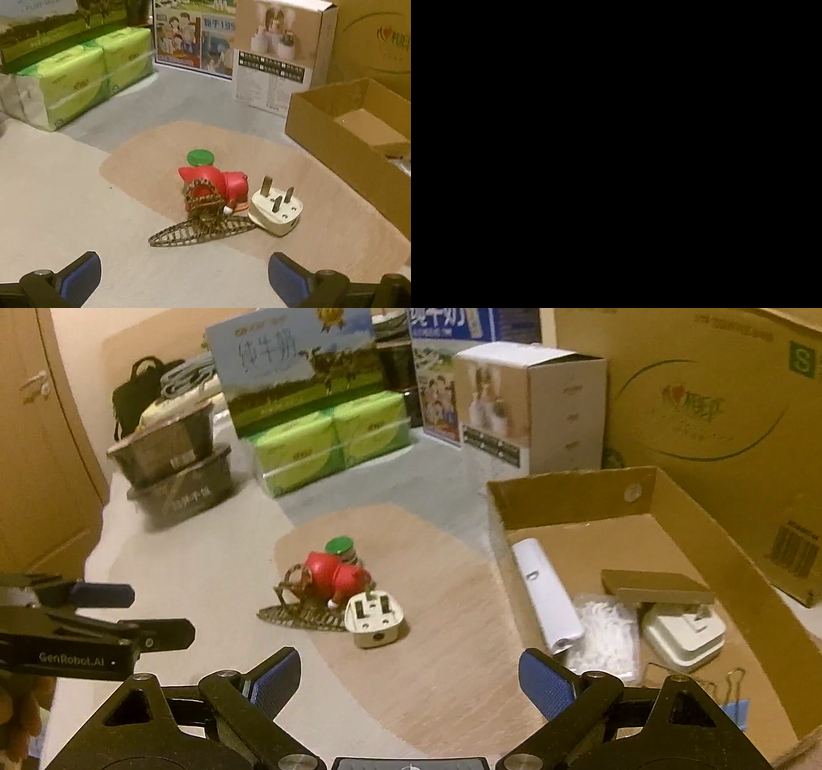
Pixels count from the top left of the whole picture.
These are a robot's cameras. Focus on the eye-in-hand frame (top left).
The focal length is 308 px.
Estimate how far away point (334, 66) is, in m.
0.492
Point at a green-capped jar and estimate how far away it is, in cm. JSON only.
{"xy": [201, 158], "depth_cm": 33.7}
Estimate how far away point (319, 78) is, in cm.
45.0
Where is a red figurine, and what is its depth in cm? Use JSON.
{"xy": [216, 184], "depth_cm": 30.1}
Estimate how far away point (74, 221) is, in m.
0.310
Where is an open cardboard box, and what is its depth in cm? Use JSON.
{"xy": [400, 192], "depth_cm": 27.5}
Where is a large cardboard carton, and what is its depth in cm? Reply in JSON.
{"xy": [400, 23], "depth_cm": 36.9}
